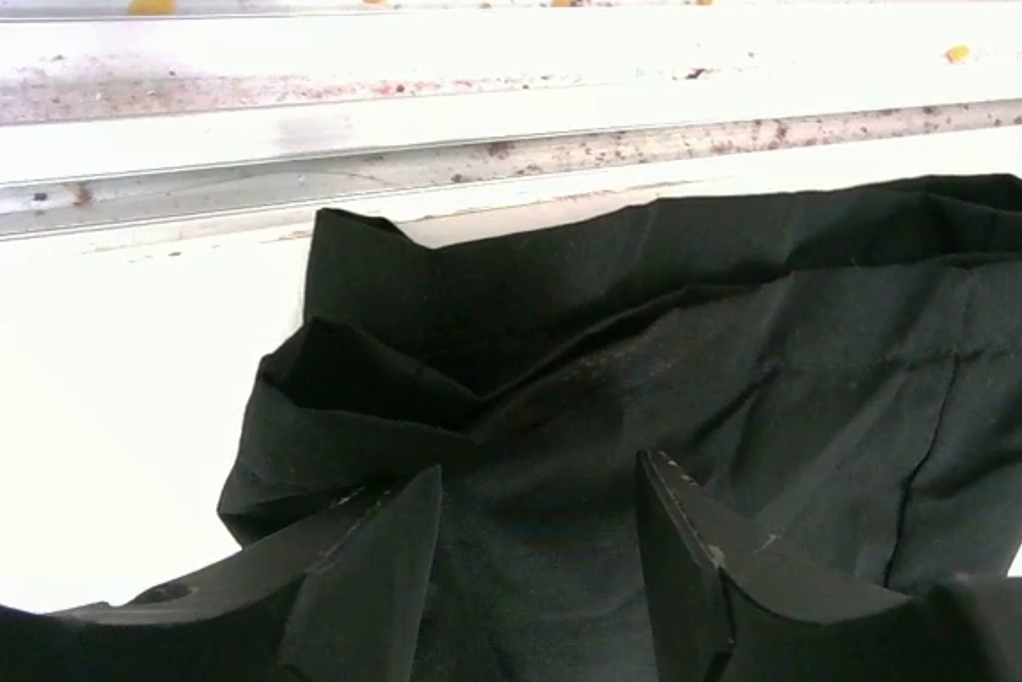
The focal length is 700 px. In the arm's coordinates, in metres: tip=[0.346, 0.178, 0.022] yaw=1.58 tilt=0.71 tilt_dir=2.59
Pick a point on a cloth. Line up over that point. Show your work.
Cloth: at (873, 363)
Spot straight below the gripper: (543, 463)
Gap right in the image ≈ 0.101 m
Gap up in the image ≈ 0.008 m
Image right, in the arm's axes = (cos(yaw), sin(yaw)) = (cos(1.58), sin(1.58)) = (-0.009, 1.000)
Image up, in the arm's axes = (-sin(yaw), cos(yaw)) = (-1.000, -0.009)
Move = gap right × image right + gap up × image up = 0.101 × (-0.009, 1.000) + 0.008 × (-1.000, -0.009) = (-0.009, 0.101) m
Target = tip + move = (0.346, 0.178) + (-0.009, 0.101) = (0.337, 0.279) m
Distance to move = √((-0.009)² + 0.101²) = 0.101 m
Lined up already (within 0.02 m)? 0.101 ≥ 0.02, so no
